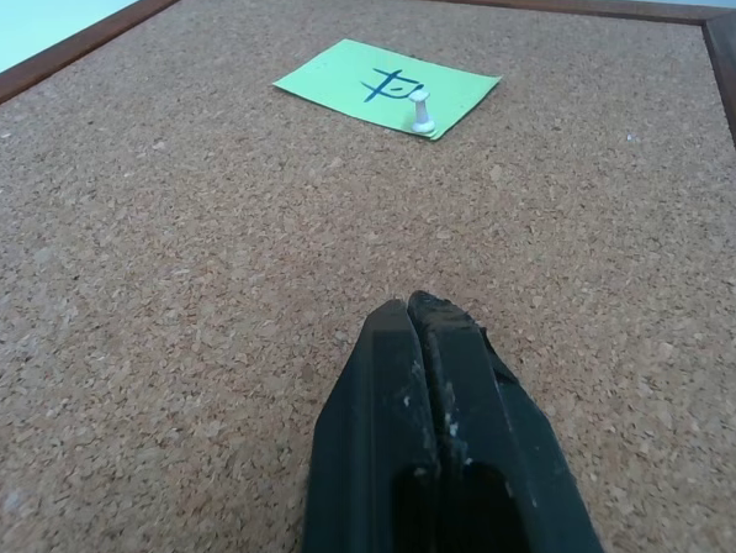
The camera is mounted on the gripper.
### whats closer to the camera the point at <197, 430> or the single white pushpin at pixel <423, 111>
The point at <197, 430>

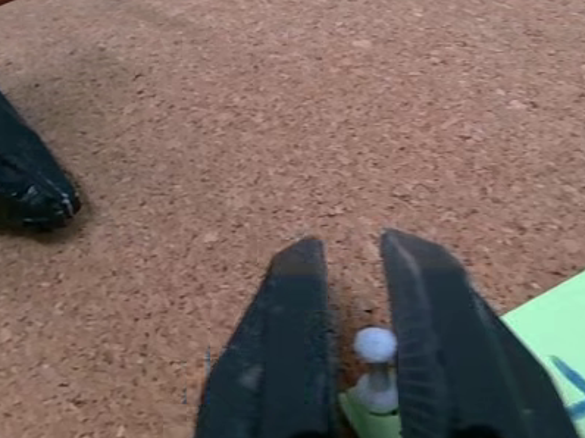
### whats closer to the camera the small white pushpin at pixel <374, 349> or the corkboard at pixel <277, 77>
The small white pushpin

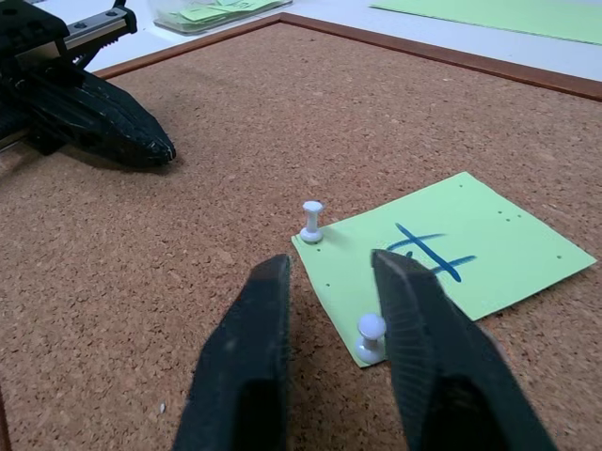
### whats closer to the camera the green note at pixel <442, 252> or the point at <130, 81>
The green note at pixel <442, 252>

